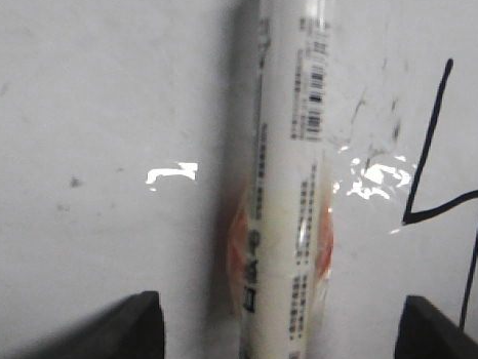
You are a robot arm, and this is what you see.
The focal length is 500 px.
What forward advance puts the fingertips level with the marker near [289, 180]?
0.2 inches
